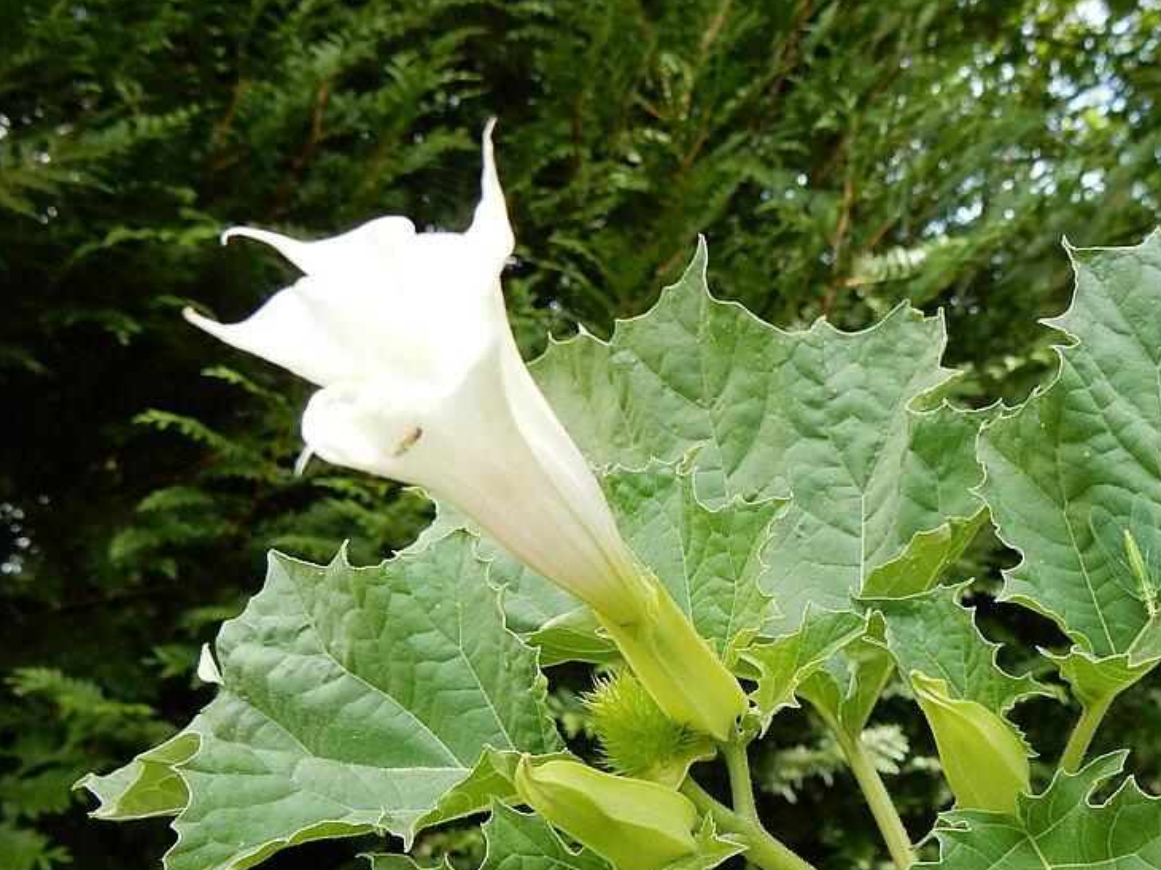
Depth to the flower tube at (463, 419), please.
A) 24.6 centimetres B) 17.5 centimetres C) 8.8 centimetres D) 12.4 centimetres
B
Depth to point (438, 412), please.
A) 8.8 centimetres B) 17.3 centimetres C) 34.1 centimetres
B
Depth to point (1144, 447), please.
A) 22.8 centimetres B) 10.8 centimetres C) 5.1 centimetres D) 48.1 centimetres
A
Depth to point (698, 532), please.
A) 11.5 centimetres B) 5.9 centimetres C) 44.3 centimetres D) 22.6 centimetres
D
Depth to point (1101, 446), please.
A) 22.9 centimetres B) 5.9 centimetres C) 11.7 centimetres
A
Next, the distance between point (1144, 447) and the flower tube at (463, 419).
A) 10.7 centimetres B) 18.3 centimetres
A
